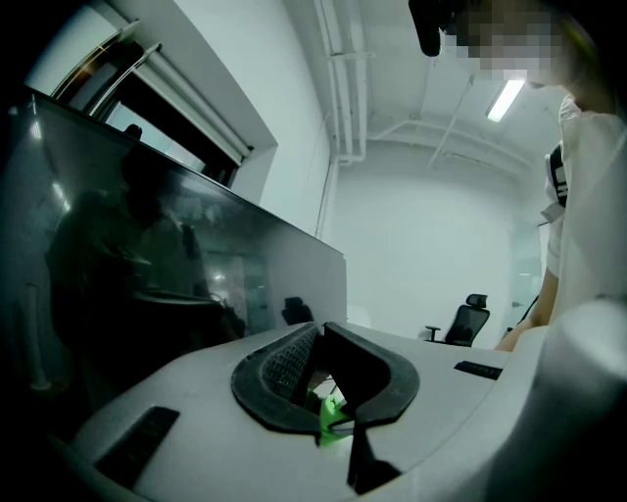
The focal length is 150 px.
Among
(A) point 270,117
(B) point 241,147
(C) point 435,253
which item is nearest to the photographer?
(A) point 270,117

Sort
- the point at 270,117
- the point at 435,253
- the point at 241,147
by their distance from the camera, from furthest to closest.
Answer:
the point at 435,253 → the point at 241,147 → the point at 270,117

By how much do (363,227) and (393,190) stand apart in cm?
75.6

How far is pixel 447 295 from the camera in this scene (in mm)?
1607

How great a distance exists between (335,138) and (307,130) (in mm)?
859

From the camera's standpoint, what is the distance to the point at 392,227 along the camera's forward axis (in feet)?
6.252

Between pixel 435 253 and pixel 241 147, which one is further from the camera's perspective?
pixel 435 253

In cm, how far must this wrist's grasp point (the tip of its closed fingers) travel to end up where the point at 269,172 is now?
78.0

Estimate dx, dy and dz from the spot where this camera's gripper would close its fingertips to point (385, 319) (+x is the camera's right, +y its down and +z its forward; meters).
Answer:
(0.881, 0.854, 1.628)

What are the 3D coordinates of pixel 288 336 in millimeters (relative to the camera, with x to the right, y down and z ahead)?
(-18, 53, 83)

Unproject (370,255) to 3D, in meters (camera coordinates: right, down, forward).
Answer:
(0.712, 0.076, 1.911)

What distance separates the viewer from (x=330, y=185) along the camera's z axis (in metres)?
1.837

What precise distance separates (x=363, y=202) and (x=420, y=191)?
3.020 ft

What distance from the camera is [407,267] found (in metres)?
1.788

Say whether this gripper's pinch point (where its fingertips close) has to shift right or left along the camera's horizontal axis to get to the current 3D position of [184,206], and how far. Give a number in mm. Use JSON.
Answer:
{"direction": "left", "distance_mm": 104}

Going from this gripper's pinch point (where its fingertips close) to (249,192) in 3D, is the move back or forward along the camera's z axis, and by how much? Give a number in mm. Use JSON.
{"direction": "forward", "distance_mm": 582}

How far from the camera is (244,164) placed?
0.739m

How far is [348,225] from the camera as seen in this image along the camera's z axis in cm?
203.3

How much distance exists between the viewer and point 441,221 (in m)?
1.774

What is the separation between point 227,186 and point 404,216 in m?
2.090

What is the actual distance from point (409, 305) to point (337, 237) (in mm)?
1330

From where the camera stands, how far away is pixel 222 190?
11.3 cm

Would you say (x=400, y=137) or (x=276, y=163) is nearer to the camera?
(x=276, y=163)

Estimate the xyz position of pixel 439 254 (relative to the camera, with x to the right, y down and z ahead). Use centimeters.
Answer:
(168.8, 6.5, 171.8)

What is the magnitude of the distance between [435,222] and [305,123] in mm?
2068

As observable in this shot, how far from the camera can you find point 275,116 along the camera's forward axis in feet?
2.027

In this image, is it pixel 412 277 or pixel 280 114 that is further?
pixel 412 277
